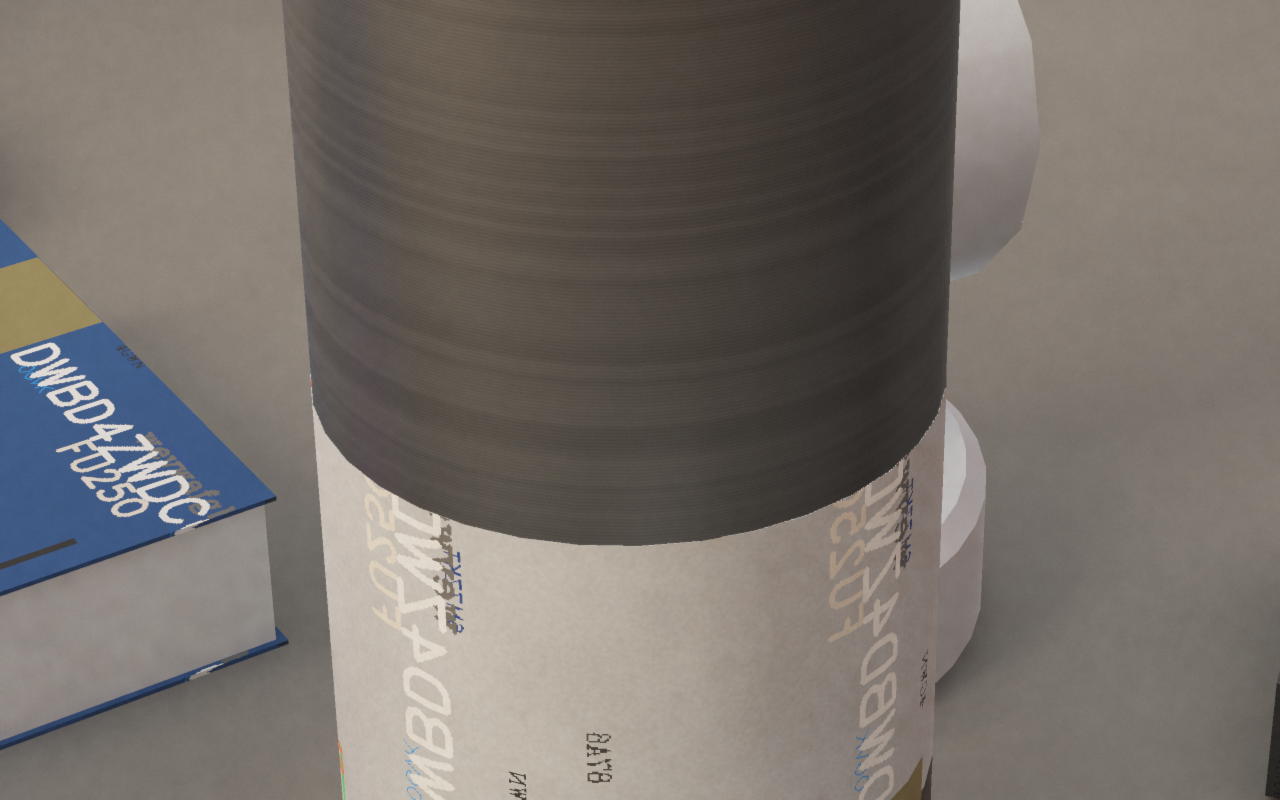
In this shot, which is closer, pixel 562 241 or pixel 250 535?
pixel 562 241

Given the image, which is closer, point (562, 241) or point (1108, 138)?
point (562, 241)

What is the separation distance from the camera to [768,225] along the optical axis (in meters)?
0.423

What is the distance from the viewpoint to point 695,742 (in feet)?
1.513

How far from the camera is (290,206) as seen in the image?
840mm

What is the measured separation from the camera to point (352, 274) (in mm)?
442

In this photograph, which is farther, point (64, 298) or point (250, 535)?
point (64, 298)

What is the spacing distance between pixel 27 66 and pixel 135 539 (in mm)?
281

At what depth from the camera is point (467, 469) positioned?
0.443 metres

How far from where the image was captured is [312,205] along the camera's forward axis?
447 millimetres

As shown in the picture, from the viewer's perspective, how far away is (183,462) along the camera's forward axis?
26.78 inches

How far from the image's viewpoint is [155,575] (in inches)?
26.15

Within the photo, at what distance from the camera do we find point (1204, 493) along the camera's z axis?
2.392 feet

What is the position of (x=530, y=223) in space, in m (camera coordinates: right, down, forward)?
(-0.013, -0.021, 0.420)

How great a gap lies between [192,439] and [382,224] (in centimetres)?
26.3

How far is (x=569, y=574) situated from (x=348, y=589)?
0.139 ft

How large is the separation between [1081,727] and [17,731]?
204 millimetres

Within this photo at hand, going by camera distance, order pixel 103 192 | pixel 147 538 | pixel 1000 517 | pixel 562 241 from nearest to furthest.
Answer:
pixel 562 241 → pixel 147 538 → pixel 1000 517 → pixel 103 192

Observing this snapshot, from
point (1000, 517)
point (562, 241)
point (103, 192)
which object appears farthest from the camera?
point (103, 192)

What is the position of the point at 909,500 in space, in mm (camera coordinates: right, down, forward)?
(36, 14, 465)

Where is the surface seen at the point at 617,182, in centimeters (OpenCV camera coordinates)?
(-0.3, -2.6, 41.5)

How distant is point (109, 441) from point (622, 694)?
0.255 m

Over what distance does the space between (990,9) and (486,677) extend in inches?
8.20
